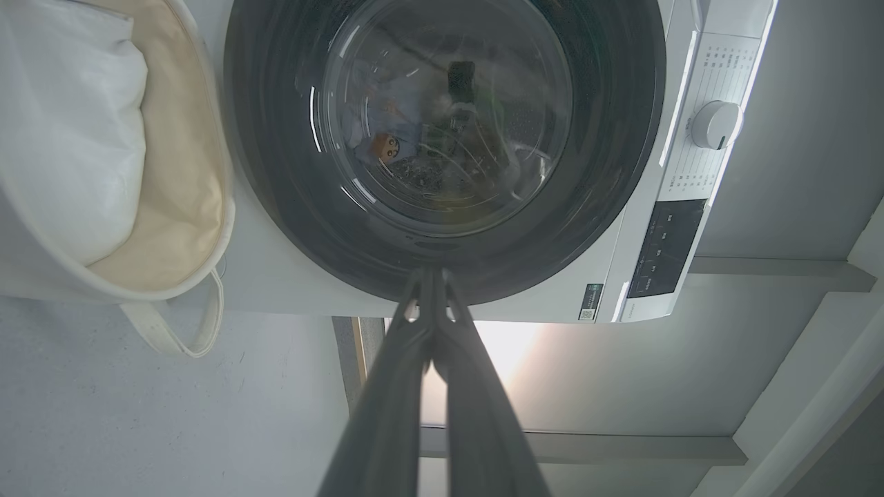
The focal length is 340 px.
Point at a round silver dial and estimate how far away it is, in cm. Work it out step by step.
Location: (715, 123)
Endpoints: (712, 148), (721, 101)
Span in pixels = √((721 - 712)² + (148 - 101)²) = 48 px
Real span ≈ 6.3 cm
Distance = focal length × real span / span in pixels = 340 × 6.3 / 48 = 44.6 cm
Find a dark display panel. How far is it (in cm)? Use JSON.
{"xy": [663, 244], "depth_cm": 48.7}
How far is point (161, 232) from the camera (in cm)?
37.2
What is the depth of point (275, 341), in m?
0.989
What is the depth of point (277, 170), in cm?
42.8
